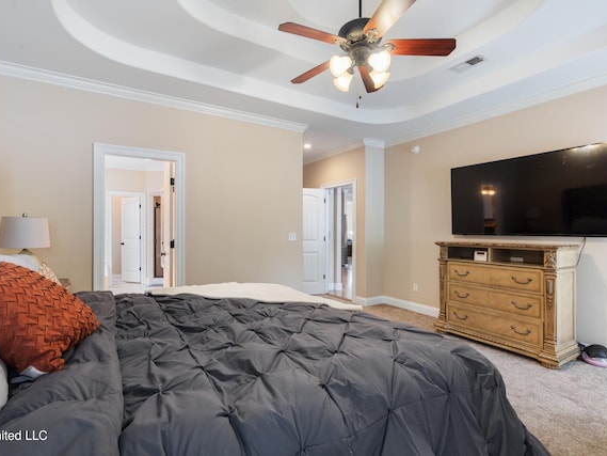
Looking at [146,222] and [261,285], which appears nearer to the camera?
[261,285]

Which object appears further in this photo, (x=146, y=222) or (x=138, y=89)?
(x=146, y=222)

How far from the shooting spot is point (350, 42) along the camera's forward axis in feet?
7.47

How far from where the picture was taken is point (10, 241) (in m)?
2.53

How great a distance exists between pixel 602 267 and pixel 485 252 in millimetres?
932

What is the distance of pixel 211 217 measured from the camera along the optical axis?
3.88m

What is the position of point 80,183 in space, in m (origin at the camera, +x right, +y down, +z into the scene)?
(-2.17, -0.43, 3.20)

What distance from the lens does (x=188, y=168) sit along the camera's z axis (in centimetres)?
372

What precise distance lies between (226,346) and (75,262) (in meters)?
2.63

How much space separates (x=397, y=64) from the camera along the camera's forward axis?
3568 millimetres

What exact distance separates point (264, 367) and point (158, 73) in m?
2.98

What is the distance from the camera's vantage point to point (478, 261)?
3.53 metres

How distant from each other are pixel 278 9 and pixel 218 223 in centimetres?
226

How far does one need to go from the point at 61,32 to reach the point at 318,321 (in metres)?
2.81

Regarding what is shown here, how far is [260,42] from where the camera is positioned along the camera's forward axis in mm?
2979

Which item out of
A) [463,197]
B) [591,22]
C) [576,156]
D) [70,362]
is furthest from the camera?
[463,197]

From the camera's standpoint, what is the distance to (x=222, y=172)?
3945 mm

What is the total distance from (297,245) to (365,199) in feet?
4.93

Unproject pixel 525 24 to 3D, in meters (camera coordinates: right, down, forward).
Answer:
(1.74, -1.60, 2.67)

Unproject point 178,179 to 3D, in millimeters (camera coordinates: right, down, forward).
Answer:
(-1381, -529, 3660)

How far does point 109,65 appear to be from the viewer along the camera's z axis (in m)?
2.92

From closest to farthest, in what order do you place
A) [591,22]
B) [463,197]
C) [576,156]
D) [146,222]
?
[591,22] → [576,156] → [463,197] → [146,222]
